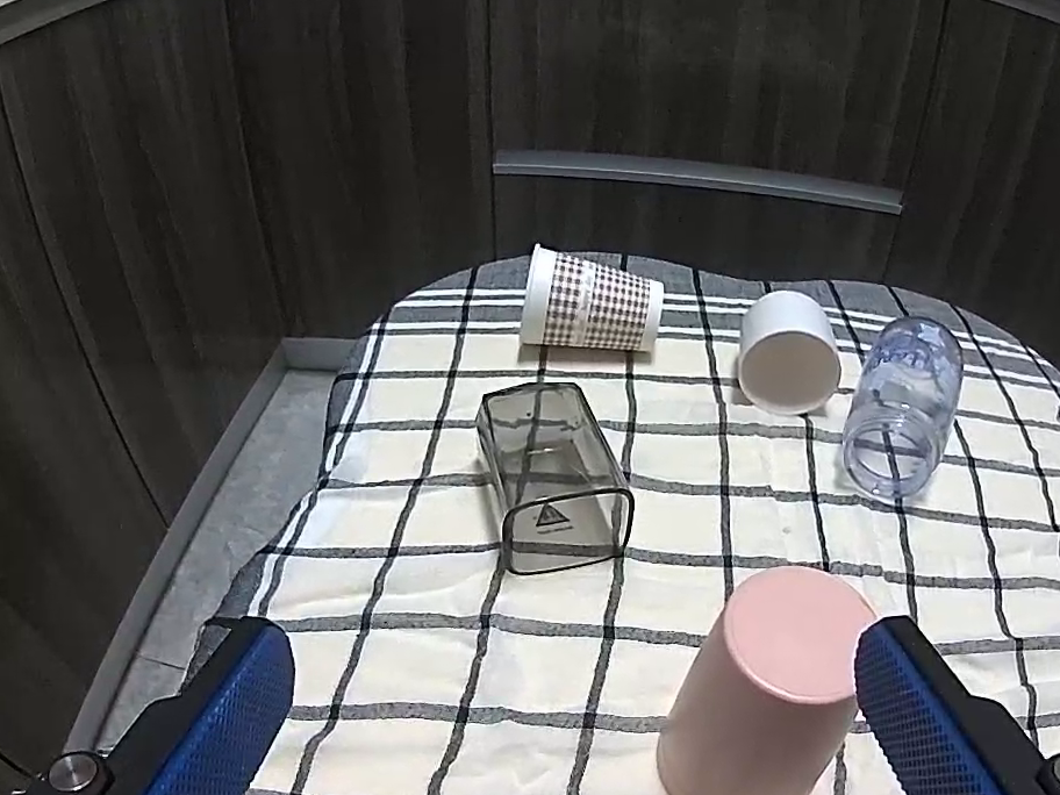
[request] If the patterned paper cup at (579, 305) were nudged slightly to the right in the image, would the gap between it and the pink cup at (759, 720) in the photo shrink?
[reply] Yes
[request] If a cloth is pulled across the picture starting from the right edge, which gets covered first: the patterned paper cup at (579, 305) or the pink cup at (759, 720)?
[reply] The pink cup
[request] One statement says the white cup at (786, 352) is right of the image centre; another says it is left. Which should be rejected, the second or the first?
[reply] The second
